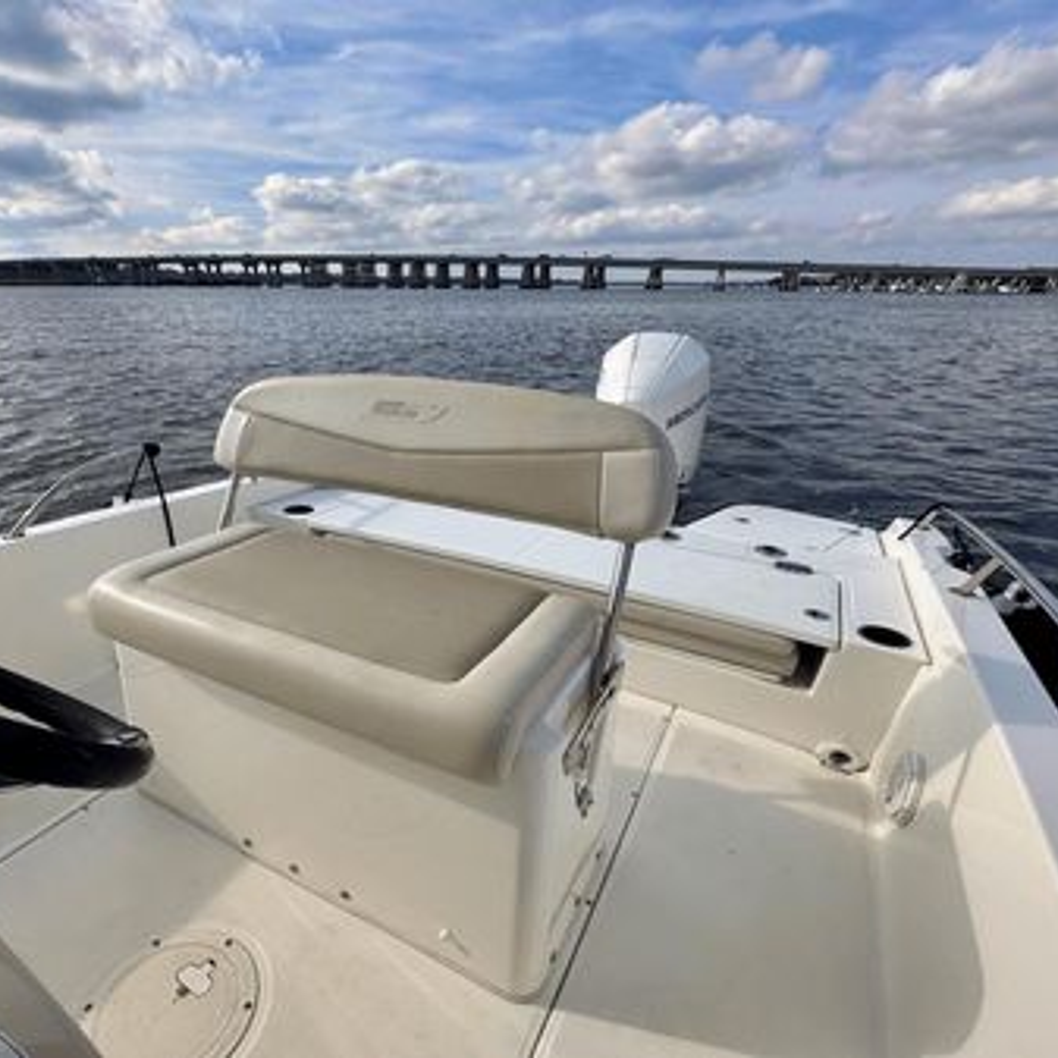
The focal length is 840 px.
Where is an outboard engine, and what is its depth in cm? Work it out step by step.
Location: (663, 387)
Edge pixels: (632, 334), (695, 472)
Size in pixels = √((695 - 632)² + (472 - 334)²) = 152 px
True size ≈ 63.2 cm
Distance = focal length × true size / size in pixels = 840 × 63.2 / 152 = 349.3 cm
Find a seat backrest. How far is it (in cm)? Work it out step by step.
Location: (459, 447)
Edge pixels: (224, 415), (673, 478)
Size in pixels = √((673 - 224)² + (478 - 415)²) = 453 px
True size ≈ 80.7 cm
Distance = focal length × true size / size in pixels = 840 × 80.7 / 453 = 149.6 cm
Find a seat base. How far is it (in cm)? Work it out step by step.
Location: (384, 817)
Edge pixels: (127, 704), (579, 899)
Size in pixels = √((579 - 127)² + (899 - 704)²) = 492 px
True size ≈ 80.7 cm
Distance = focal length × true size / size in pixels = 840 × 80.7 / 492 = 137.8 cm
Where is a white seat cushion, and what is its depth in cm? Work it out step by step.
Location: (356, 638)
Edge pixels: (92, 588), (582, 682)
Size in pixels = √((582 - 92)² + (682 - 588)²) = 499 px
True size ≈ 76.5 cm
Distance = focal length × true size / size in pixels = 840 × 76.5 / 499 = 128.8 cm
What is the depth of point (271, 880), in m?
1.556
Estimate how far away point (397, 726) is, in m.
1.144
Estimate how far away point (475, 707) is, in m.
1.115
